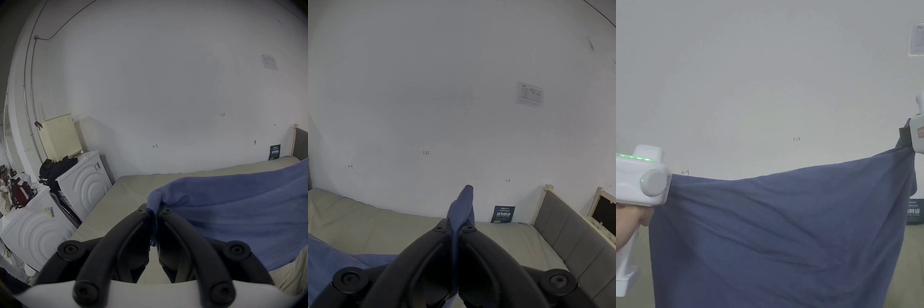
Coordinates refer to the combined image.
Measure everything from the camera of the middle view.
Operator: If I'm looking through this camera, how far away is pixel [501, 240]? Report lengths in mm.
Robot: 830
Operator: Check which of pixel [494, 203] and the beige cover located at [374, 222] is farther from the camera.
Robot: pixel [494, 203]
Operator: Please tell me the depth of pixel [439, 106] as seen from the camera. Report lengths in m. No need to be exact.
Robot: 0.84
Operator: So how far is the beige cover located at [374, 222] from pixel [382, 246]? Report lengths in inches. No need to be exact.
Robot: 9
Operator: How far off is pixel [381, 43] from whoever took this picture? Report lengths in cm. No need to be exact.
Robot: 70
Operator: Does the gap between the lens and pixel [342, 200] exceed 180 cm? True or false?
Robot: False.
